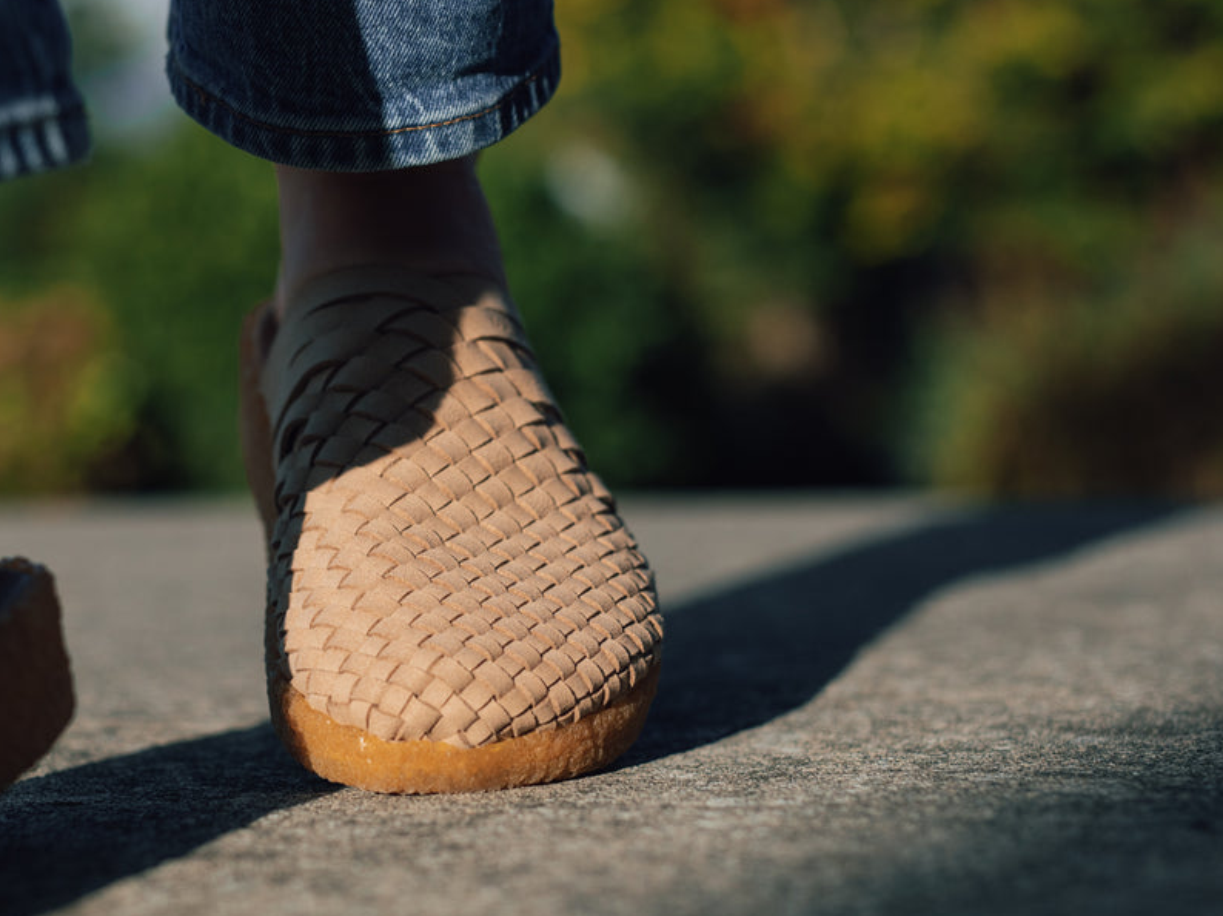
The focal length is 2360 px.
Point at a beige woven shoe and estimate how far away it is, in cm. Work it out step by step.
Location: (436, 547)
Opposite edges: (338, 276), (524, 782)
Apparent size = √((524 − 338)² + (782 − 276)²) = 539 px
True size ≈ 15.7 cm
Depth = focal length × true size / apparent size = 2360 × 15.7 / 539 = 68.7 cm
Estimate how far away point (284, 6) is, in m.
0.68
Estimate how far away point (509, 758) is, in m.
0.64
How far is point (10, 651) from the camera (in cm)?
59.7
